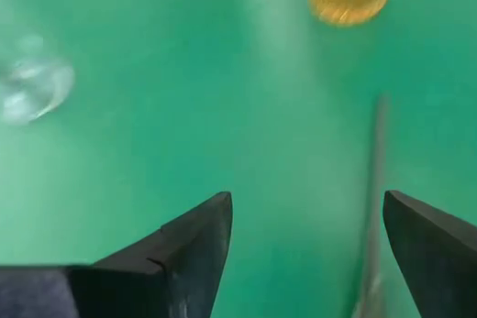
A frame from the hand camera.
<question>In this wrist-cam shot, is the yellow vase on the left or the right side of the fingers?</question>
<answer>Right</answer>
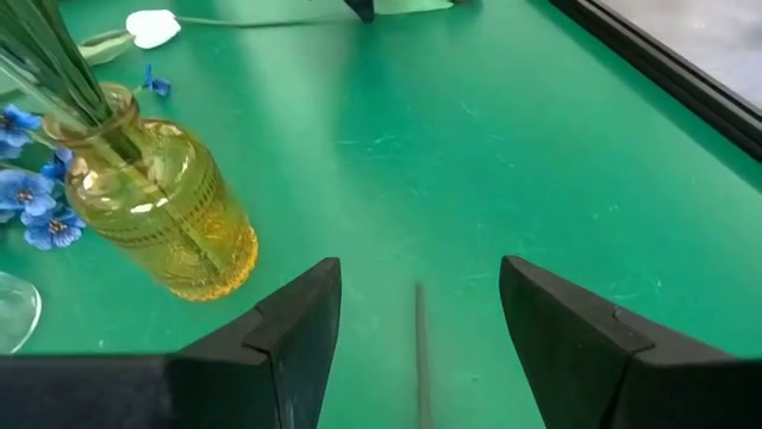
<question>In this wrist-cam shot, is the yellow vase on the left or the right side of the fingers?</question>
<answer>Left</answer>
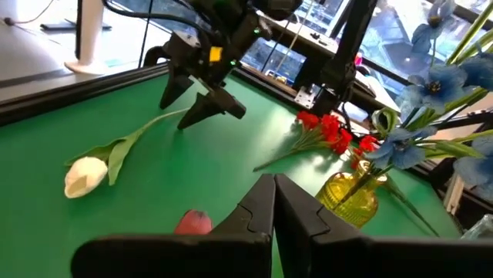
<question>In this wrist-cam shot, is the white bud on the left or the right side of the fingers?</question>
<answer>Left</answer>
